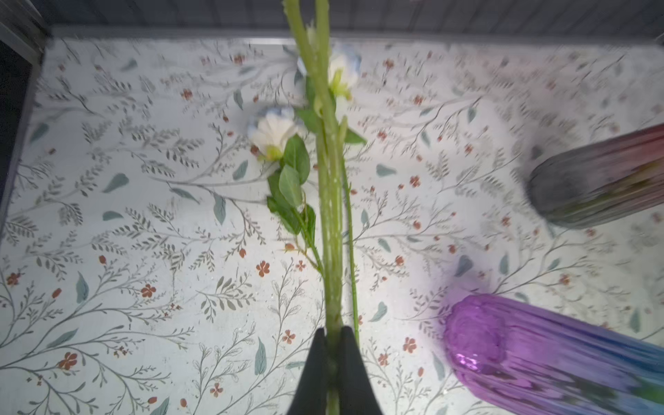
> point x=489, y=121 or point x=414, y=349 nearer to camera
point x=414, y=349
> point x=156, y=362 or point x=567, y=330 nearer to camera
point x=567, y=330
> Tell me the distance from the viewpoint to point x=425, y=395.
270 millimeters
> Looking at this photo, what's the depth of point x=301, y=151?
287 millimeters
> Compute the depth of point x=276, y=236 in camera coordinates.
296 millimeters
